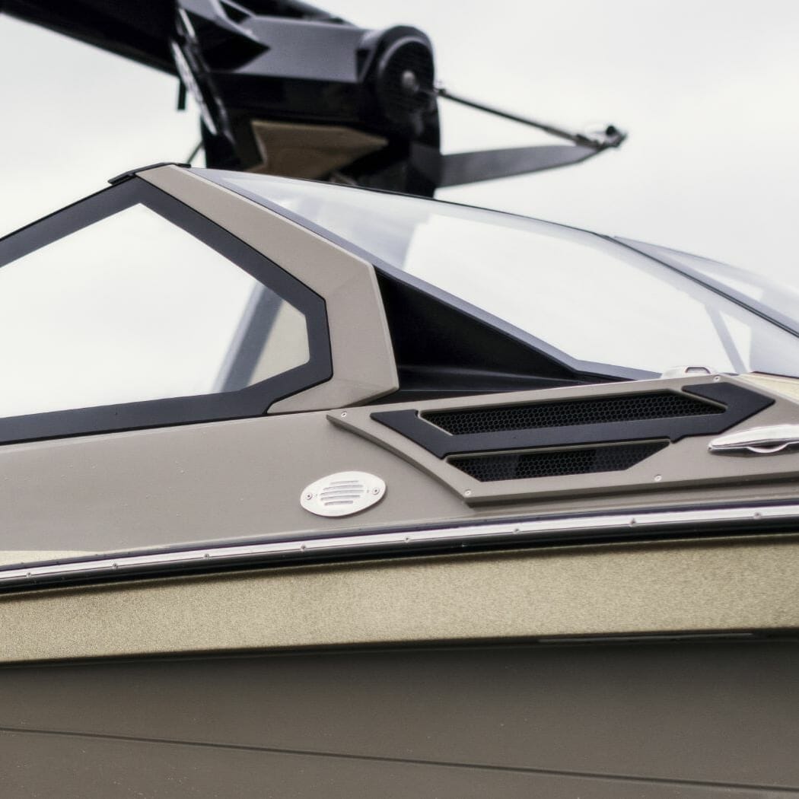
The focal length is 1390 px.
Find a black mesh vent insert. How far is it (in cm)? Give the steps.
Pixel: (571, 413)
Opposite edges: (427, 420), (721, 409)
Size in the image = sqrt((721 - 427)**2 + (420 - 409)**2) = 294 px
Physical size ~ 34.0 cm
Depth = focal length * physical size / size in the image = 1390 * 34.0 / 294 = 160.7 cm
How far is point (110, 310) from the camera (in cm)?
196.3
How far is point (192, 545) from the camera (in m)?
1.616
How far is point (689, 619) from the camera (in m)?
1.417
